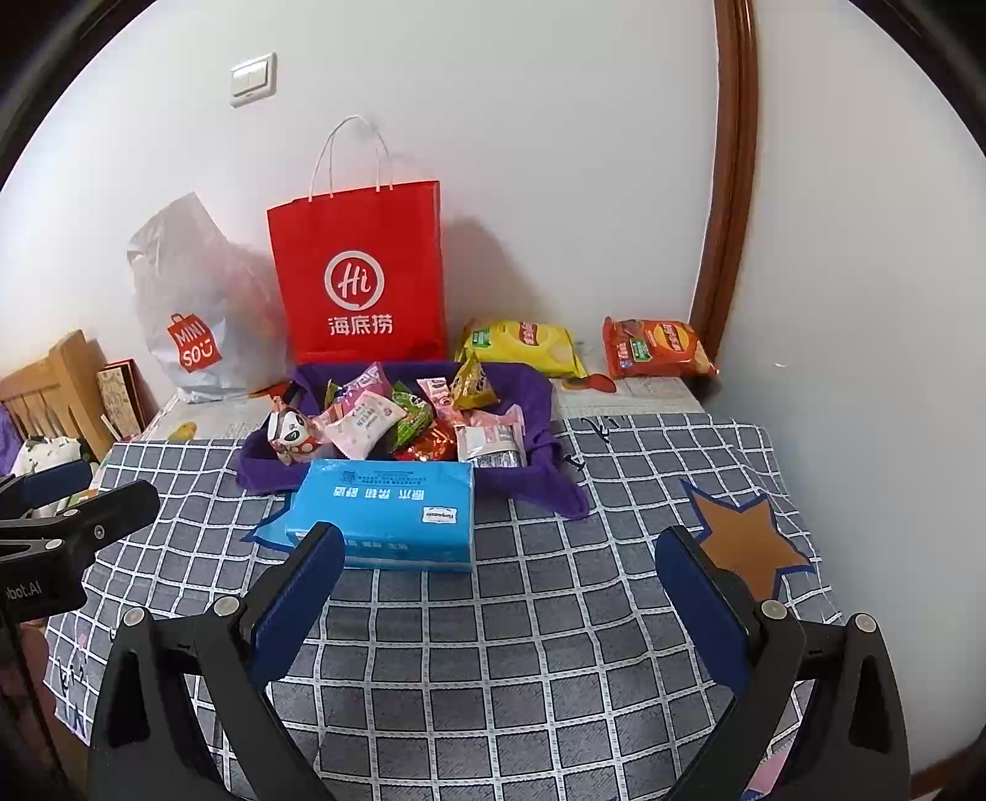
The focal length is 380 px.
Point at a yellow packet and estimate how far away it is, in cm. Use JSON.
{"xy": [539, 345], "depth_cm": 55.7}
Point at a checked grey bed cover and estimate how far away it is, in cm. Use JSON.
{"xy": [542, 674], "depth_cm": 23.2}
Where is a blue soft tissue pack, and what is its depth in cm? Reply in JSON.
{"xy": [402, 516], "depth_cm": 28.4}
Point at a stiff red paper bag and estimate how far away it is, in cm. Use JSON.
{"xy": [357, 257], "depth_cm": 43.1}
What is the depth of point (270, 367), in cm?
50.6
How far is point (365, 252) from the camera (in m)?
0.43
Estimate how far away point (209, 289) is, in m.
0.38
